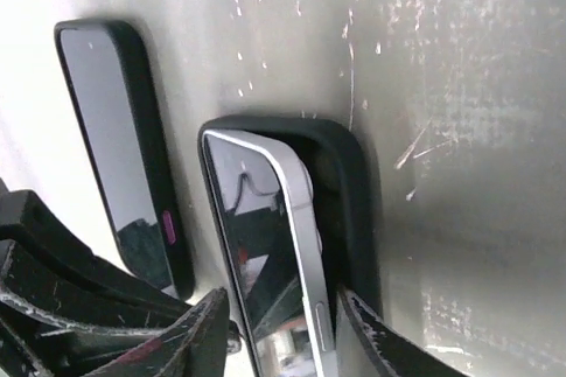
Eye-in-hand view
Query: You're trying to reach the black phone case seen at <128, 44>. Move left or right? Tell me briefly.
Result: The answer is left.
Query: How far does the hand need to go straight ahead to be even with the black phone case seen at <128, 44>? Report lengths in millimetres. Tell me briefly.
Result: 106 millimetres along the approach axis.
